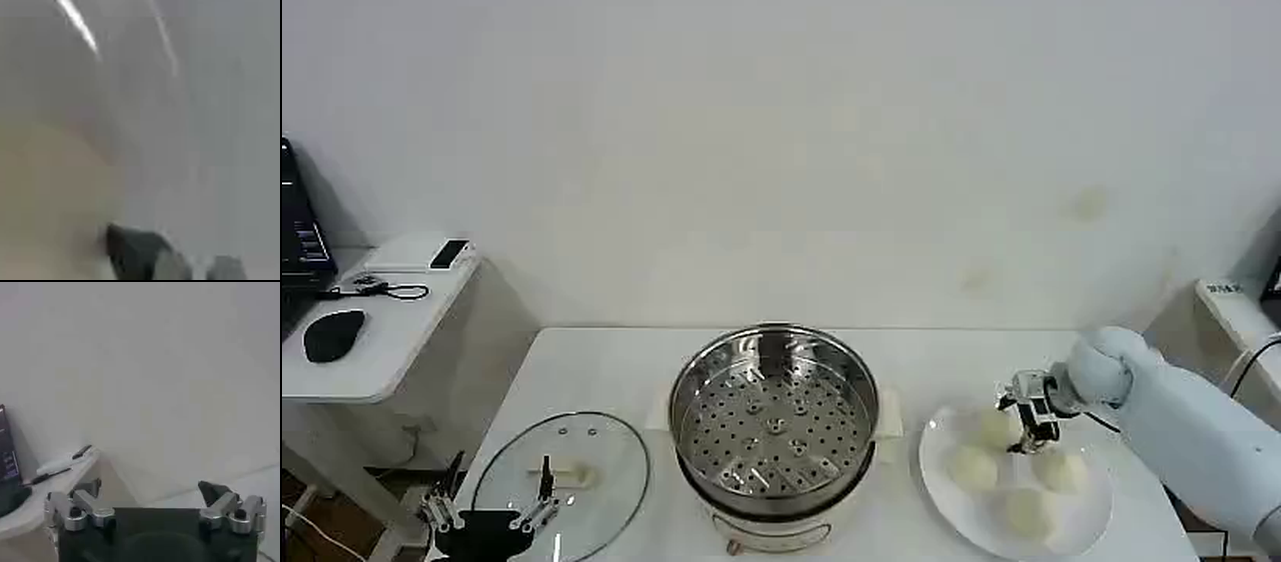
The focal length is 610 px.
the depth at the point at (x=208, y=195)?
0.282m.

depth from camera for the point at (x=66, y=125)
0.240m.

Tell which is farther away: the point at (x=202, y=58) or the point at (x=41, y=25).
The point at (x=202, y=58).

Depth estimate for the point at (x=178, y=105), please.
0.260m.

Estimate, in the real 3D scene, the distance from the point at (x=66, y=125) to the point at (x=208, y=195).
0.076m.

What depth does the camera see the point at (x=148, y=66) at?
0.250m.

